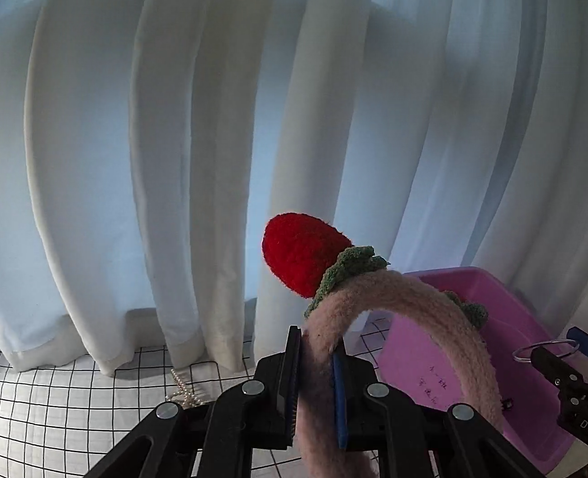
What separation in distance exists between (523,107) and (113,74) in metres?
0.638

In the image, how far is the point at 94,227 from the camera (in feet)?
0.913

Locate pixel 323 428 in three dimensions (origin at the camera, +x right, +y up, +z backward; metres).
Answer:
(0.009, -0.066, -0.081)

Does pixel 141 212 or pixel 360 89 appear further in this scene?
pixel 360 89

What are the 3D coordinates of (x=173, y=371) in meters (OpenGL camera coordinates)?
(-0.194, -0.200, -0.369)

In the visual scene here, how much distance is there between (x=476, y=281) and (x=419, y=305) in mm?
459

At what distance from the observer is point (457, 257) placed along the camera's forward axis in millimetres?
464

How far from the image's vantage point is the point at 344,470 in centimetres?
7.2

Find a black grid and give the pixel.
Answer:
(66,416)

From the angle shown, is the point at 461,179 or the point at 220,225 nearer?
the point at 220,225

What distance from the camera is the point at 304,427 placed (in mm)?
83

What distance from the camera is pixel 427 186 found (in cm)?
41.1

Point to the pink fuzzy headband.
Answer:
(452,328)

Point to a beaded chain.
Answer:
(182,390)

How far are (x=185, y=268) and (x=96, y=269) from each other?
0.418 ft

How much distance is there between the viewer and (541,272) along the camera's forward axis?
386 millimetres

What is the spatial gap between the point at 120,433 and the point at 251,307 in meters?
0.291

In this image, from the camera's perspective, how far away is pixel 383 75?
267 millimetres

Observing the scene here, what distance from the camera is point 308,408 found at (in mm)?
87

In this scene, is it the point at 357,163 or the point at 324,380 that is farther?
the point at 357,163
